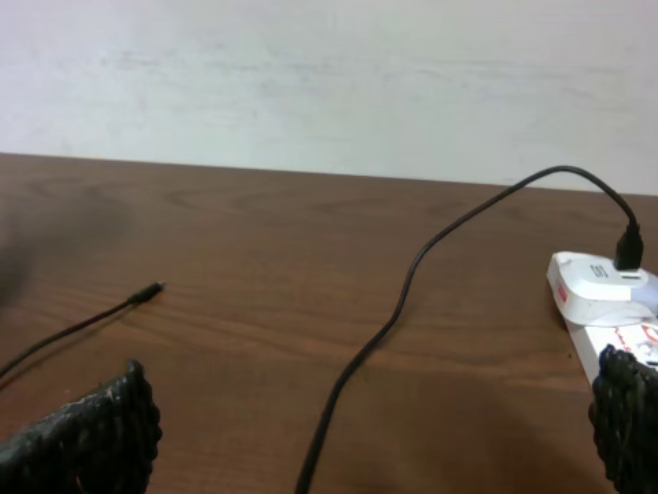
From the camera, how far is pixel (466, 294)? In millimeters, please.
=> 389 mm
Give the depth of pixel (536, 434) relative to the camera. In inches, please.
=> 10.5 in
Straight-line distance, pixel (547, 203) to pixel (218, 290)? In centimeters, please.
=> 40.5 cm
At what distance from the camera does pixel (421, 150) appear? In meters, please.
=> 0.592 m
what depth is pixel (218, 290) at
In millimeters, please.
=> 410 mm
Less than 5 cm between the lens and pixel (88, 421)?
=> no
